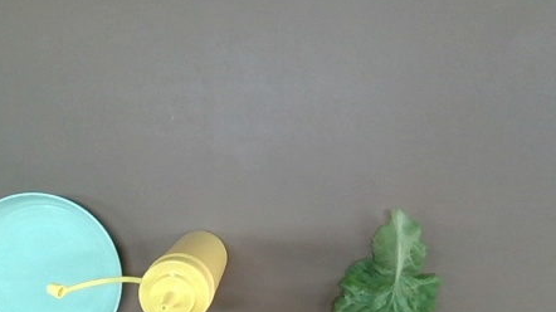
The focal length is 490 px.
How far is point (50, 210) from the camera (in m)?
0.566
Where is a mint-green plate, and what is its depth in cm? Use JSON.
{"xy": [32, 242], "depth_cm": 57.4}
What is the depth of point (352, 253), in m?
0.577
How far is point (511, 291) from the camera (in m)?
0.579
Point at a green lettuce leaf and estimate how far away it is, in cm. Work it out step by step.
Pixel: (381, 308)
Edges: (350, 266), (435, 299)
Size in pixels = sqrt((435 - 350)**2 + (299 - 266)**2) = 91 px
Actual size ~ 10.6 cm
Distance = focal length * actual size / size in pixels = 490 * 10.6 / 91 = 57.1 cm
